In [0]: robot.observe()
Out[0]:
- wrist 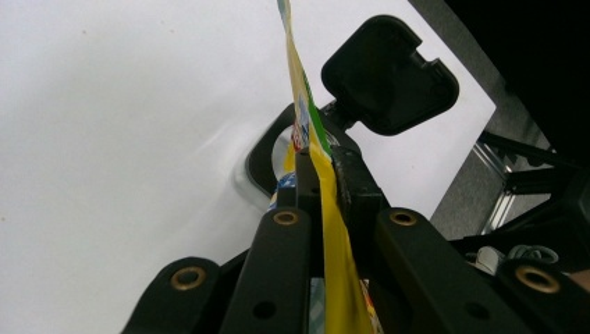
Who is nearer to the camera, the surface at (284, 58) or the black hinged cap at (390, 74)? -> The black hinged cap at (390, 74)
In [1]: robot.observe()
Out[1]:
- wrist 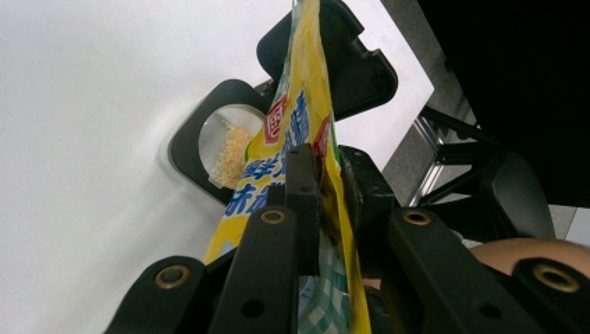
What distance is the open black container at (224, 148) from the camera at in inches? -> Roughly 10.7 in
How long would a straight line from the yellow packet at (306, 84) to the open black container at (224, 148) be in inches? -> Roughly 6.8 in
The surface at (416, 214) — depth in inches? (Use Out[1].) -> Roughly 3.0 in
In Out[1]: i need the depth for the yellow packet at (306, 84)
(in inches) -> Roughly 4.4 in
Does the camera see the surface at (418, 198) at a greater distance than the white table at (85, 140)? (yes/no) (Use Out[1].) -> Yes
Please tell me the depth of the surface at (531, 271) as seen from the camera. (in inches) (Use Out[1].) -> Roughly 2.4 in
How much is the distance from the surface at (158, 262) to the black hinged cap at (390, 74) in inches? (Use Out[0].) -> Roughly 8.9 in
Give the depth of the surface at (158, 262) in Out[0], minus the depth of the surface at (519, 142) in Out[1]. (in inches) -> -36.2 in
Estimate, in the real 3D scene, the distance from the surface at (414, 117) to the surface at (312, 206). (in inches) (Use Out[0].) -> Roughly 5.6 in
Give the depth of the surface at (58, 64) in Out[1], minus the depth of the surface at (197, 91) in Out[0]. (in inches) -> -2.4 in
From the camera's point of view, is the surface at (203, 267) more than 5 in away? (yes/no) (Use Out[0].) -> No
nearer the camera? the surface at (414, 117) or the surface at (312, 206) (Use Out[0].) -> The surface at (312, 206)
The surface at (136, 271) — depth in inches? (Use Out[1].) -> Roughly 9.5 in
